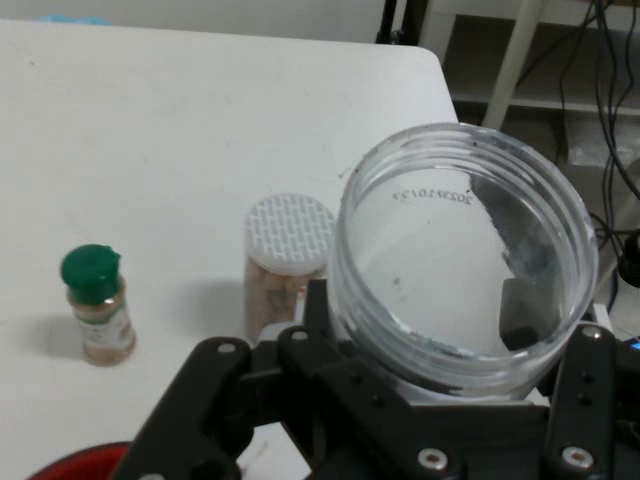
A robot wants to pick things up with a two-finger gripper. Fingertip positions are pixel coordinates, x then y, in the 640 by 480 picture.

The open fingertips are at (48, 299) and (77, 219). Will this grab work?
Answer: No

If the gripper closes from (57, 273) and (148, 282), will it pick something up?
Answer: Yes

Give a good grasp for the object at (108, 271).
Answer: [[51, 305], [141, 279]]

